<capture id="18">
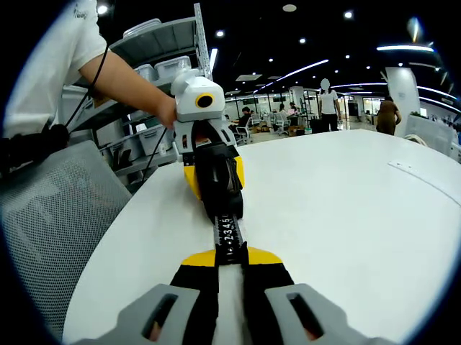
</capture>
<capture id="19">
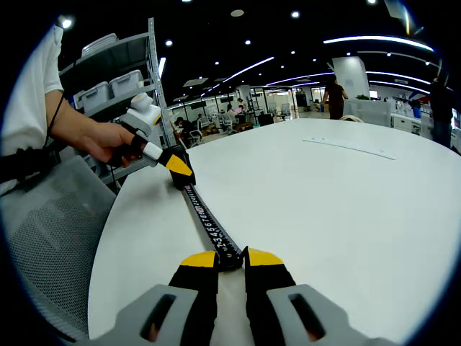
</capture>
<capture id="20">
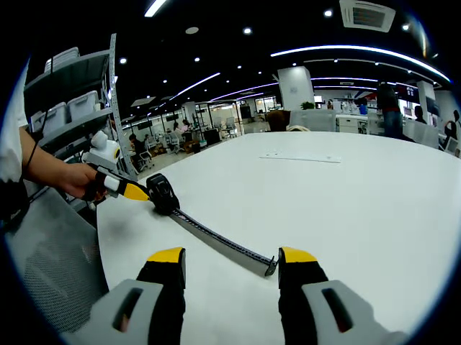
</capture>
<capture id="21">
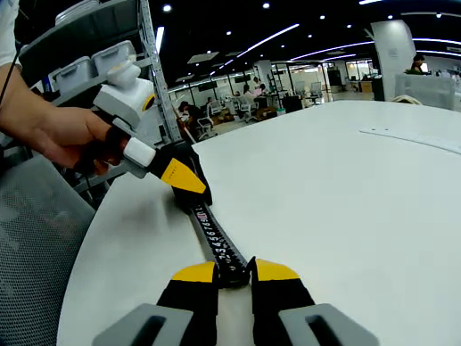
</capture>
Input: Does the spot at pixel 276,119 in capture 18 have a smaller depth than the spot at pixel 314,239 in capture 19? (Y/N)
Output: N
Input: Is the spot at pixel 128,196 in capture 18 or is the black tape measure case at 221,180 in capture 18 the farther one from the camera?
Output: the spot at pixel 128,196 in capture 18
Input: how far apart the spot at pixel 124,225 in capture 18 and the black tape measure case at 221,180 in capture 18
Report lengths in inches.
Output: 7.1 inches
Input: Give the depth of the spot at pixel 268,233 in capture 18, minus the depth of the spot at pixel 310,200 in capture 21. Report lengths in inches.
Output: -1.9 inches
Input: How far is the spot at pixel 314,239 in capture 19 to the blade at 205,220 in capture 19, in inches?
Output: 4.9 inches
